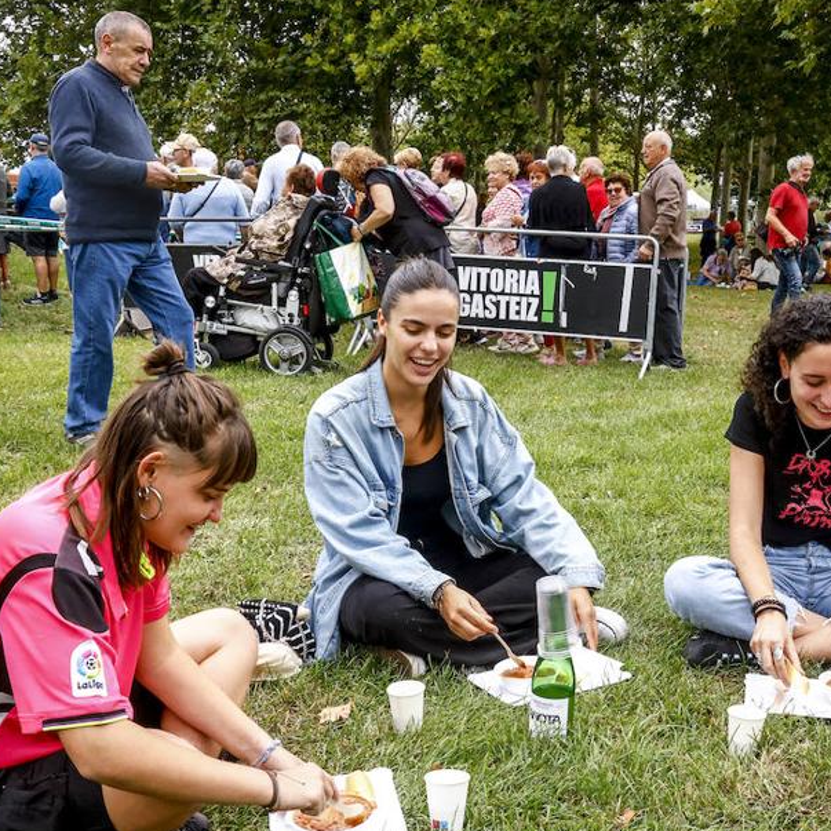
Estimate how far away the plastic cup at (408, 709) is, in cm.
299.4
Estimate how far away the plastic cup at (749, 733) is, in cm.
292.0
